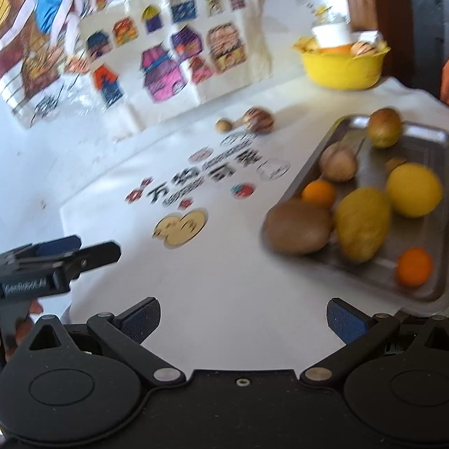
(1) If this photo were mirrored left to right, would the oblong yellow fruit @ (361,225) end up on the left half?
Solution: yes
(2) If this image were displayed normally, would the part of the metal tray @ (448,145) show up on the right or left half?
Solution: right
